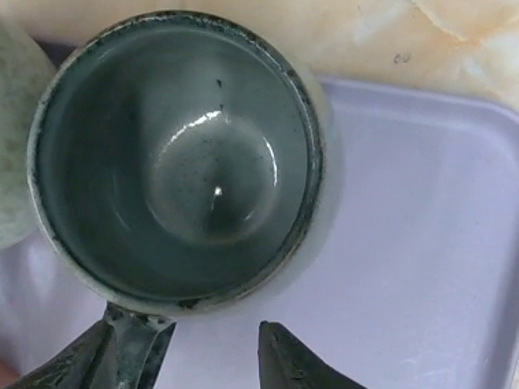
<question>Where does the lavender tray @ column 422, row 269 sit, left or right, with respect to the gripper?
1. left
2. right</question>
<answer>2</answer>
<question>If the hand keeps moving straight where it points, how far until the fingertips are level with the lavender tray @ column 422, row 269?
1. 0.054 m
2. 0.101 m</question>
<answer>1</answer>
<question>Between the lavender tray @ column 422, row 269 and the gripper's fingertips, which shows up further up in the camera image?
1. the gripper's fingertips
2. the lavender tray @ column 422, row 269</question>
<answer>2</answer>
